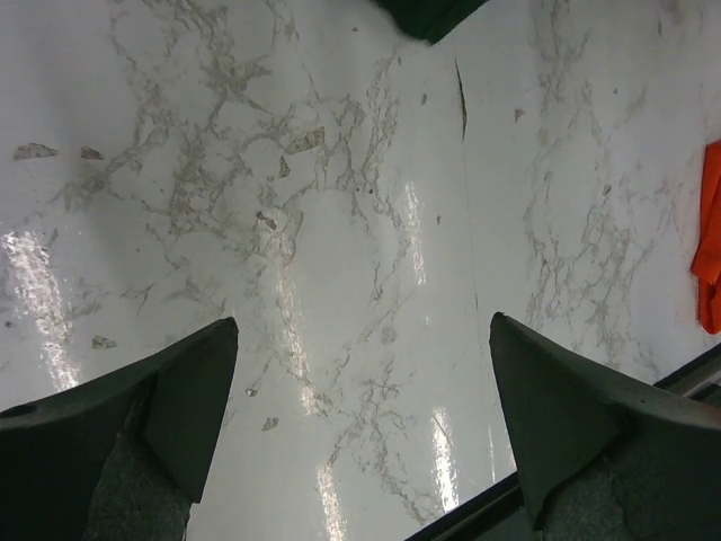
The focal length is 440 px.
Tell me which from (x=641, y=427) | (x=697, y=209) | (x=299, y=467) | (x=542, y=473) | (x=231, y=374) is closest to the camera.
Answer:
(x=641, y=427)

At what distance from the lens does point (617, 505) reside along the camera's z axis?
74 mm

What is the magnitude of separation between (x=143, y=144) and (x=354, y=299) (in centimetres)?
14.4

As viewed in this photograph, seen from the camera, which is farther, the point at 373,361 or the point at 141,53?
the point at 373,361

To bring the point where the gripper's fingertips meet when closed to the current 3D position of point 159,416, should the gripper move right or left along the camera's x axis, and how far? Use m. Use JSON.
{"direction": "left", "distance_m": 0.042}

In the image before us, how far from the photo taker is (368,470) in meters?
0.308

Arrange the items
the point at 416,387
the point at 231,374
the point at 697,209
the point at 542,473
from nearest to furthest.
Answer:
the point at 542,473, the point at 231,374, the point at 416,387, the point at 697,209

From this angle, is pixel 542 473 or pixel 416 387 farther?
pixel 416 387

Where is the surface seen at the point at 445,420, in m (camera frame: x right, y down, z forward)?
(0.060, 0.113, 0.337)

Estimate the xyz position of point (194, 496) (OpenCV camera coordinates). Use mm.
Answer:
(-44, 57, 112)

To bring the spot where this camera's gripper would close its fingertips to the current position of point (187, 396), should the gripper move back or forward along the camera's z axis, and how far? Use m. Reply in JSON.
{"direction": "back", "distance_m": 0.042}

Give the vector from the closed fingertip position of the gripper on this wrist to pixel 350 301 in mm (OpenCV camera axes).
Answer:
(-8, 0, 130)

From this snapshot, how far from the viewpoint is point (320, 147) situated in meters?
0.253

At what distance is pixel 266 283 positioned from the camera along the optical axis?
0.251 metres

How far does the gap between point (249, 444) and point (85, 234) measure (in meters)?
0.146

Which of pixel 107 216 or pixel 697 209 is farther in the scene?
pixel 697 209

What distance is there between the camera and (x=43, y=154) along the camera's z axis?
7.56 inches

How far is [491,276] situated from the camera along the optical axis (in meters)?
0.336

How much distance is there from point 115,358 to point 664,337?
520 millimetres

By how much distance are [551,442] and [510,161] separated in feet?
0.869

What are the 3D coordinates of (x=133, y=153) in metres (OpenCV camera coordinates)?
(-0.111, -0.057, 0.209)

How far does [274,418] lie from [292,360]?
37mm

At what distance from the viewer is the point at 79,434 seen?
68mm

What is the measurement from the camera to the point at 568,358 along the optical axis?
104mm

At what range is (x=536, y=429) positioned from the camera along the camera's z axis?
0.356 ft

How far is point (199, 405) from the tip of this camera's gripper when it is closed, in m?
0.057

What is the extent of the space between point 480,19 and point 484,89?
4.4cm
